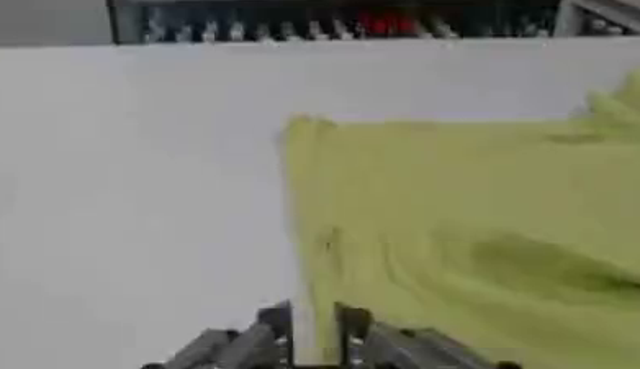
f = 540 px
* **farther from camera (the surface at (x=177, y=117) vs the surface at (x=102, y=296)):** the surface at (x=177, y=117)
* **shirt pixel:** (x=542, y=253)
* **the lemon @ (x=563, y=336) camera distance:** not in frame
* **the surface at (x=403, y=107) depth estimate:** 53.4 cm
